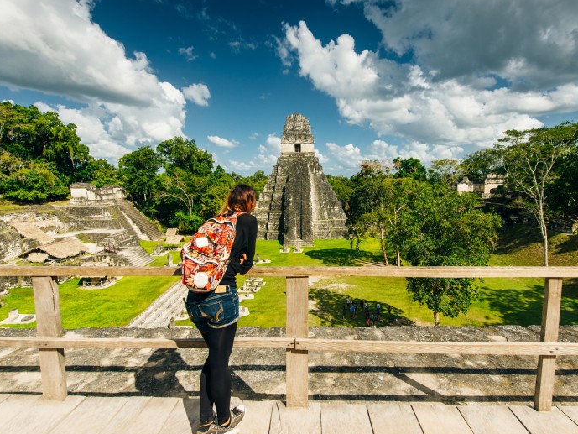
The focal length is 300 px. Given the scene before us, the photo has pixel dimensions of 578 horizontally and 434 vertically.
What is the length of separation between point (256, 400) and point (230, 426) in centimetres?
38

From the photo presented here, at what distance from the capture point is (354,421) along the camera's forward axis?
7.10 ft

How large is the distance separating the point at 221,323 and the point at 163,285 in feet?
56.6

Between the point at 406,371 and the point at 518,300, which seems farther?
the point at 518,300

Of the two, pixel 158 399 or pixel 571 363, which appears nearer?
pixel 158 399

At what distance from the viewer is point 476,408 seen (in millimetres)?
2279

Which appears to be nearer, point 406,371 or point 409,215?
point 406,371

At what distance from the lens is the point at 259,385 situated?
2726mm

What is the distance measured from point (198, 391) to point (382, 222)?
57.9ft

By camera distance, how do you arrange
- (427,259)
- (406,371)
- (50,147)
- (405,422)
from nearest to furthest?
(405,422) → (406,371) → (427,259) → (50,147)

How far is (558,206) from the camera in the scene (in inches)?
810

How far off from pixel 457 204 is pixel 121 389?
41.2 feet

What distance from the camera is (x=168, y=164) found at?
50533 millimetres

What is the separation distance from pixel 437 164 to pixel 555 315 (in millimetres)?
47363

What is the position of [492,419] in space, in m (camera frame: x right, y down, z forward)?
(1.47, 1.46, 2.16)

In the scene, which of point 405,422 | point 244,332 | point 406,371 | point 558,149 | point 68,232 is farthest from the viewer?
point 68,232

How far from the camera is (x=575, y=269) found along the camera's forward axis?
2.18 metres

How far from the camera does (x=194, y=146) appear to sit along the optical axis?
51.2m

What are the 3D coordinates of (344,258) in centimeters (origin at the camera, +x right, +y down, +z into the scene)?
(417, 304, 2221)

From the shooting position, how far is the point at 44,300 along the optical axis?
2.38 meters

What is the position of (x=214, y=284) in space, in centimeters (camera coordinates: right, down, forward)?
(-47, 43, 195)

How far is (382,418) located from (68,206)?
35.8 meters

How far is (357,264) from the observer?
19511mm
